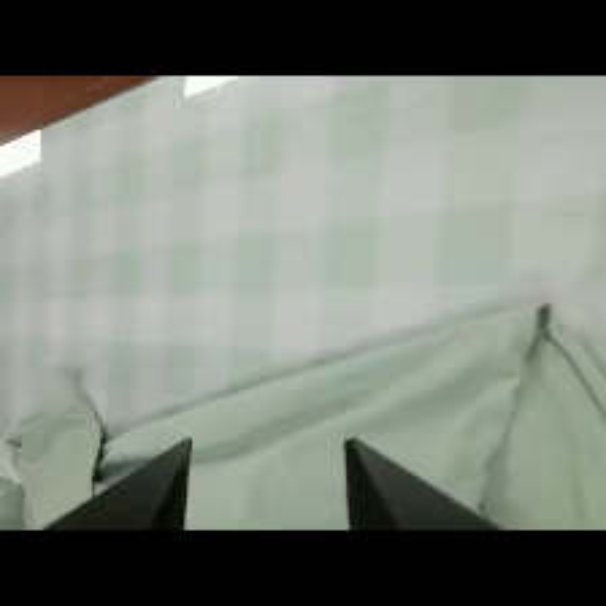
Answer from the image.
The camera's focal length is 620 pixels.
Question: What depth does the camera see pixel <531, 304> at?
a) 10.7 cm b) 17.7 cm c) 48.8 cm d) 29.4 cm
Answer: d

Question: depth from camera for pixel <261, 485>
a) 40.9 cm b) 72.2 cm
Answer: a

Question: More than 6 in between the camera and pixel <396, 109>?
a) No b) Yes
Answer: b

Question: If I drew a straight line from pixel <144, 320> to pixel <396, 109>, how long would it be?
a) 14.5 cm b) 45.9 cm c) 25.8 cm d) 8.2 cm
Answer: c

